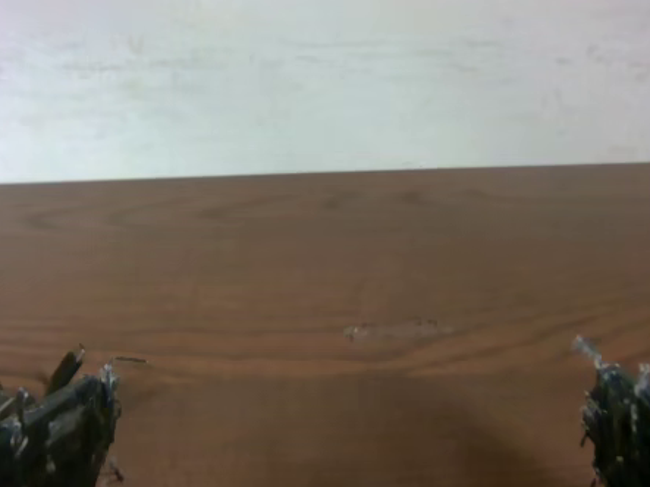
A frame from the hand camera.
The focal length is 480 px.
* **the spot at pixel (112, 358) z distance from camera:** 34.5 cm.
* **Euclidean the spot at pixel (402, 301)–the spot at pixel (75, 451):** 32.5 cm.
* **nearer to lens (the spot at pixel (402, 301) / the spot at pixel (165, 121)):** The spot at pixel (402, 301).
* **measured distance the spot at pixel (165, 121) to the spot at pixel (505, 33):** 41.4 cm.
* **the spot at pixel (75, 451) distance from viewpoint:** 7.8 cm.
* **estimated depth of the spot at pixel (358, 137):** 59.7 cm.
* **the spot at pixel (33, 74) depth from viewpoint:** 56.5 cm.
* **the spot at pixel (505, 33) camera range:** 53.1 cm.
